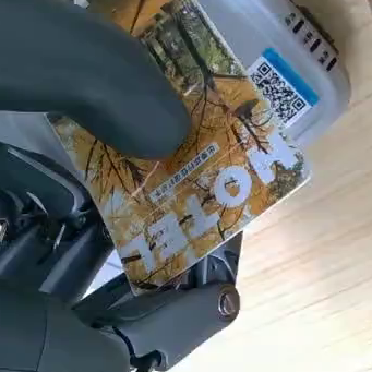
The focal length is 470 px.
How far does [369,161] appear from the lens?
18.5 centimetres

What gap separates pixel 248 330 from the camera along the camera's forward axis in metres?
0.225

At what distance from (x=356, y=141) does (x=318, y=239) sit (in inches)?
1.76

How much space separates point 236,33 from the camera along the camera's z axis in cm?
14.4

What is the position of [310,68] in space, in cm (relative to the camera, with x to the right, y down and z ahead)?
(3.8, -3.6, 14.6)

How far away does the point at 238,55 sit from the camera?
0.146 metres

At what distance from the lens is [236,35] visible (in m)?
0.144

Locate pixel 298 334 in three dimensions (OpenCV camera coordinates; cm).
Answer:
(5.4, 7.1, 22.3)

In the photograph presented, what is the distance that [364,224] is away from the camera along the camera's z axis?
0.196 m

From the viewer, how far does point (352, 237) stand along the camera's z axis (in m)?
0.199

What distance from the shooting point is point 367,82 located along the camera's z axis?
17.5 centimetres

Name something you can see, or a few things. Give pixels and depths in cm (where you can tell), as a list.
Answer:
- white sensor (264, 30): 14.3 cm
- card (199, 160)
